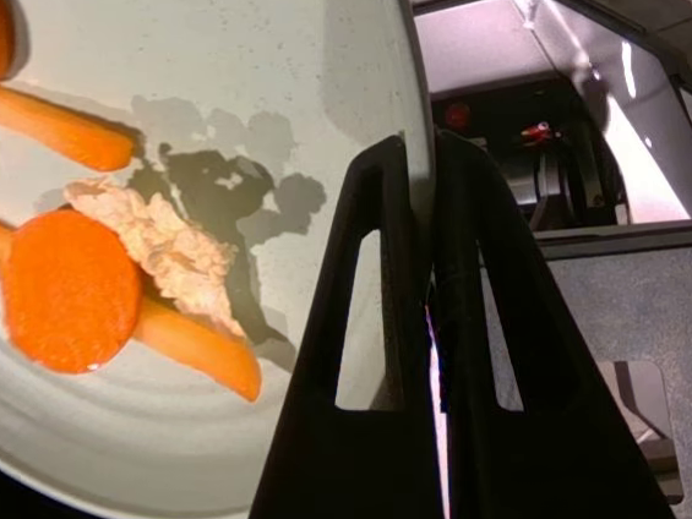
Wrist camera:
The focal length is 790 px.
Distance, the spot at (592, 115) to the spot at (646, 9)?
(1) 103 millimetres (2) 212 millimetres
2

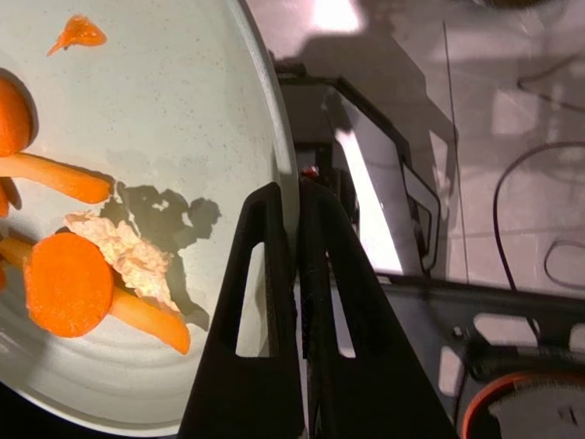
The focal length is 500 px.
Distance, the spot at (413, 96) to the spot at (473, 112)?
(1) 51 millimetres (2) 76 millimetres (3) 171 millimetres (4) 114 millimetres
4

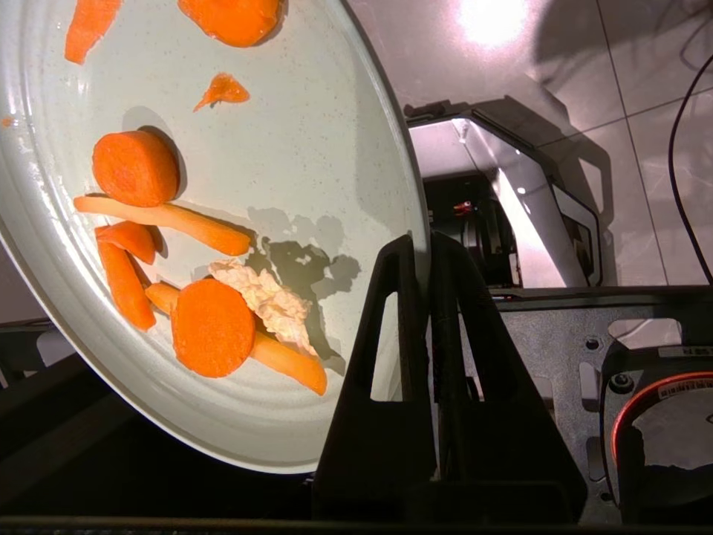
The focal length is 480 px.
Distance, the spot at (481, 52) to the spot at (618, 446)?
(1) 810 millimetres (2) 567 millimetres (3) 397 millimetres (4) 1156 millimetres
1

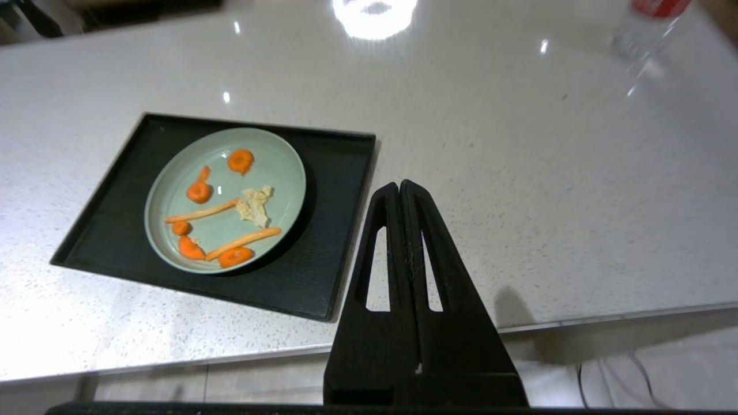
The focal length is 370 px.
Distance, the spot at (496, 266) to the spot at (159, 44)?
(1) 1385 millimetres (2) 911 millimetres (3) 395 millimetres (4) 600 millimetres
4

